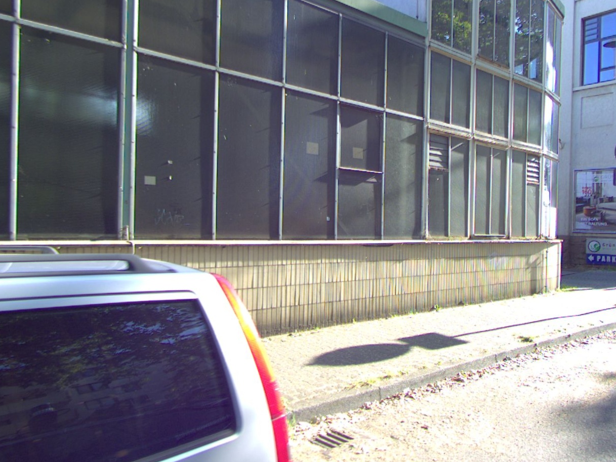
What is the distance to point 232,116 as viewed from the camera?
5.85m

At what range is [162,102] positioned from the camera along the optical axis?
526cm

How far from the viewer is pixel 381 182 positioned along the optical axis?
9.05 meters

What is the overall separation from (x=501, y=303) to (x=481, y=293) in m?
0.38

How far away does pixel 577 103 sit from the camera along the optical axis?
21042 mm

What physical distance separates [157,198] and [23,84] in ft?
5.27

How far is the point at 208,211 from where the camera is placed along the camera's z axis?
5.68 metres

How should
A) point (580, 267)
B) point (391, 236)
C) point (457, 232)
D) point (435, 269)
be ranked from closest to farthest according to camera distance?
point (391, 236) → point (435, 269) → point (457, 232) → point (580, 267)

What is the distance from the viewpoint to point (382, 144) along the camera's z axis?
29.5 feet

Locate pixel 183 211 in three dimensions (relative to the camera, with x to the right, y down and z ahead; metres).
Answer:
(-1.38, -0.21, 5.49)

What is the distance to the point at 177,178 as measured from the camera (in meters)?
5.45

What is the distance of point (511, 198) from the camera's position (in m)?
10.1

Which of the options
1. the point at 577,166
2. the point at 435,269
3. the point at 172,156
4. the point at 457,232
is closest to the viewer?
the point at 172,156

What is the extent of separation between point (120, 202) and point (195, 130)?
1181 mm

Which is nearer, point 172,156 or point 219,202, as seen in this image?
point 172,156

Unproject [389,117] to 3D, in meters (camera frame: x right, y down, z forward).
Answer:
(1.42, -1.92, 8.85)

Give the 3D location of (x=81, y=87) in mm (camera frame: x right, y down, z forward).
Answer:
(-2219, -1353, 4804)

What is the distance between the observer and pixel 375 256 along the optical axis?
743cm

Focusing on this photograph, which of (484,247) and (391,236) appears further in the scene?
(484,247)

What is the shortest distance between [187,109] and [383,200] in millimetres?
3391

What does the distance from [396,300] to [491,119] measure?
4.21 metres

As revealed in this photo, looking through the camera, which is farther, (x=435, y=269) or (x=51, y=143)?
(x=435, y=269)

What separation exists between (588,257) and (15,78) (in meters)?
21.6
